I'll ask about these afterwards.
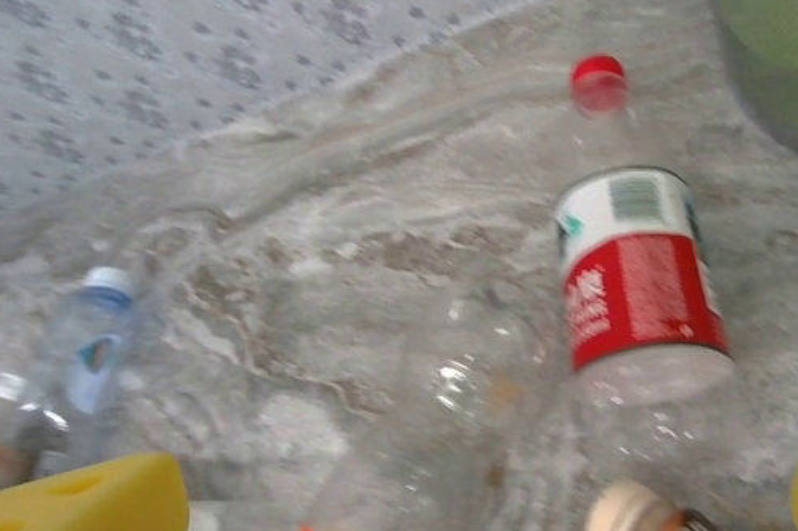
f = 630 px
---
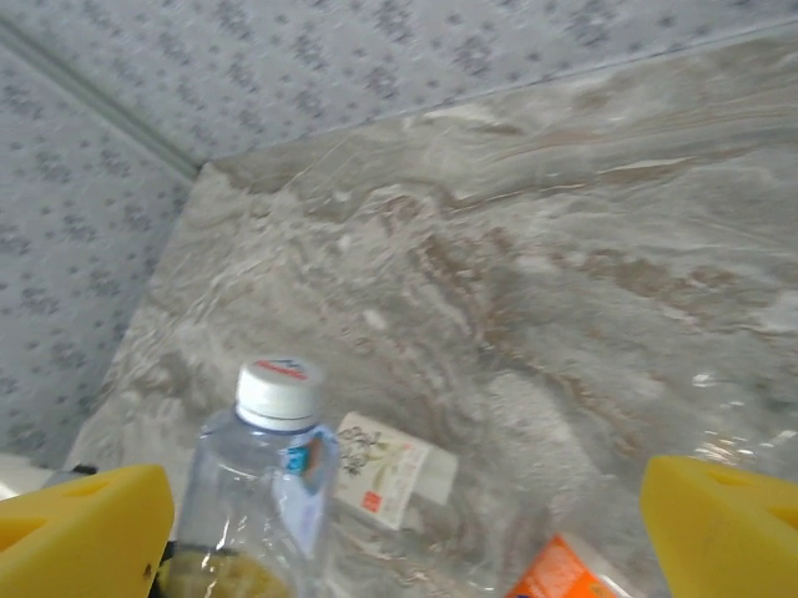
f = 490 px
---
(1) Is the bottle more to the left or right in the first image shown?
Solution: right
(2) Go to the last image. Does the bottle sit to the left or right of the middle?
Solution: left
